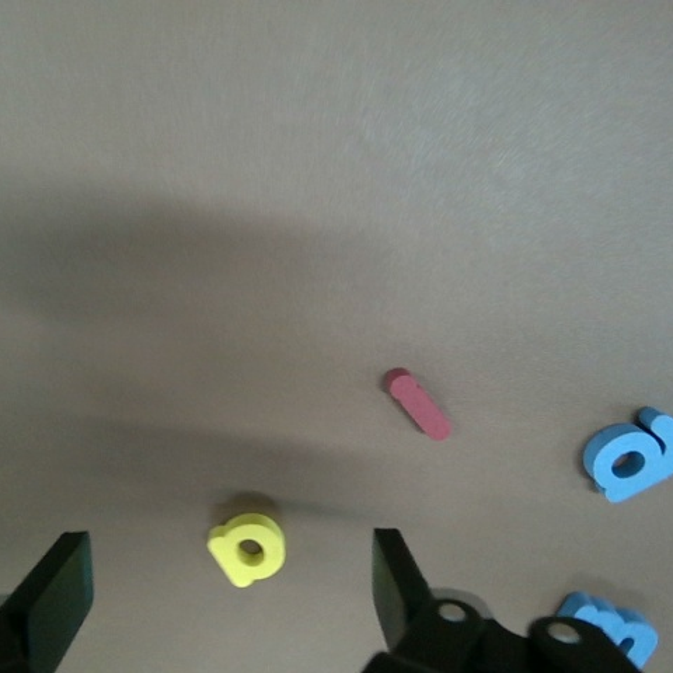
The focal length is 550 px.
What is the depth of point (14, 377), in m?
0.19
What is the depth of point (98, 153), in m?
0.17
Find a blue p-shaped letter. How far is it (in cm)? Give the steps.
Position in the image: (630, 459)
Endpoints: (621, 424), (653, 484)
Size in the image = sqrt((653 - 621)^2 + (484 - 424)^2) = 68 px
Actual size ≈ 2.4 cm
Depth = focal length * actual size / size in the image = 550 * 2.4 / 68 = 19.4 cm
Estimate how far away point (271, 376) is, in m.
0.19
